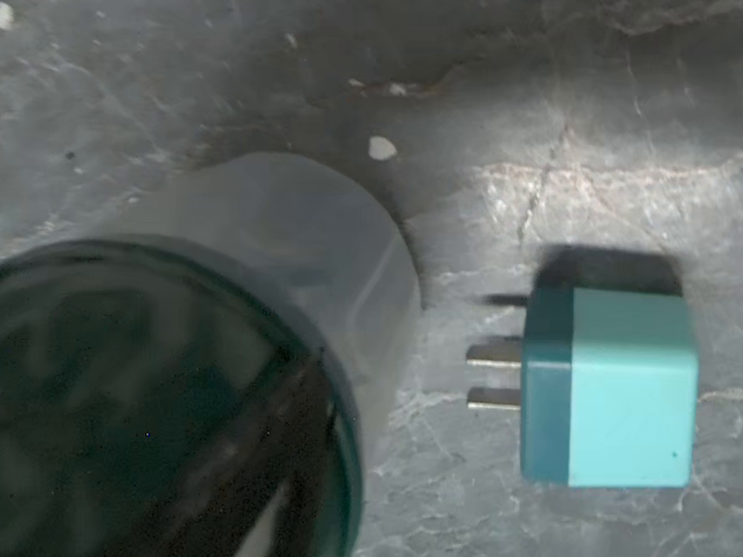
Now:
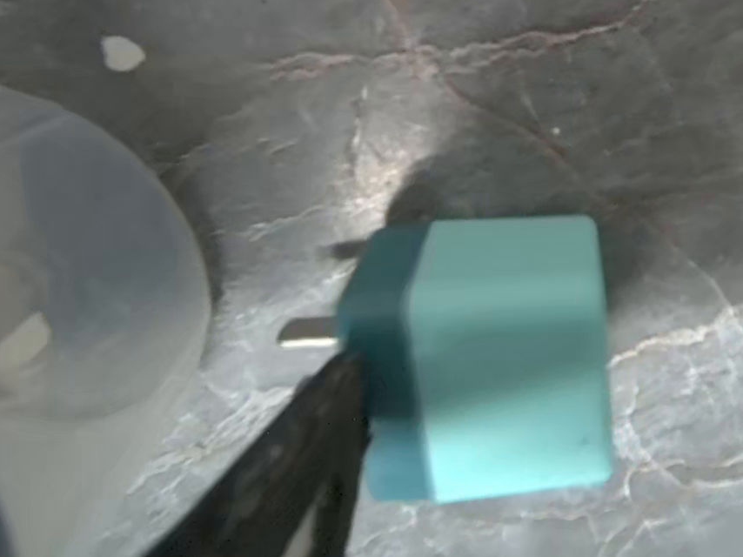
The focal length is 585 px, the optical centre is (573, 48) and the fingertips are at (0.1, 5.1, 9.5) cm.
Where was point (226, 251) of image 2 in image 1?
[422, 289]
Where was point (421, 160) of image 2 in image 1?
[569, 244]
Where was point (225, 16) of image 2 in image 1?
[455, 133]
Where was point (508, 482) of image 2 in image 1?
[619, 477]
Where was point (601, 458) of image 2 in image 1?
[684, 469]
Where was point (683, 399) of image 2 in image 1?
[730, 441]
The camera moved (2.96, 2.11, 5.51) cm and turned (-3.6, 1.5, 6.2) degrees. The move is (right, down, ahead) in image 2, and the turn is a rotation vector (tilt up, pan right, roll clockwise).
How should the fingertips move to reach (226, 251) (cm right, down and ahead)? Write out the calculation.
Same point in image 1: (422, 289)
Lens distortion: small
Corrected for the turn = (422, 289) rotated by (3.6, -1.5, -6.2) degrees = (434, 264)
Disparity in x = 434 - 226 = 208 px
Pixels from centre = 434 - 573 = -139 px
Depth = (focal length · move right - pixels from centre · move ahead) / disparity = (585 · 2.96 - (-139) · 5.51) / 208 = (1731.6 - (-765.89)) / 208 = 2497.49 / 208 = 12.0 cm
Right of the camera ≈ -7.1 cm
Down from the camera ≈ 3.9 cm
Offset = (right, down, depth) - fingertips = (-7.1, 3.9, 12.0) - (0.1, 5.1, 9.5) = (-7.2, -1.2, 2.5) cm
Is that point where the fingertips would close? no
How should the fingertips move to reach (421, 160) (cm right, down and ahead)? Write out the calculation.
Same point in image 1: (569, 244)
Lens distortion: small
Corrected for the turn = (569, 244) rotated by (3.6, -1.5, -6.2) degrees = (573, 204)
Disparity in x = 573 - 421 = 152 px
Pixels from centre = 573 - 573 = 0 px
Depth = (focal length · move right - pixels from centre · move ahead) / disparity = (585 · 2.96 - 0 · 5.51) / 152 = (1731.6 - 0) / 152 = 1731.6 / 152 = 11.4 cm
Right of the camera ≈ -3.0 cm
Down from the camera ≈ 2.0 cm
Offset = (right, down, depth) - fingertips = (-3.0, 2.0, 11.4) - (0.1, 5.1, 9.5) = (-3.1, -3.1, 1.9) cm
Is that point where the fingertips would close? no
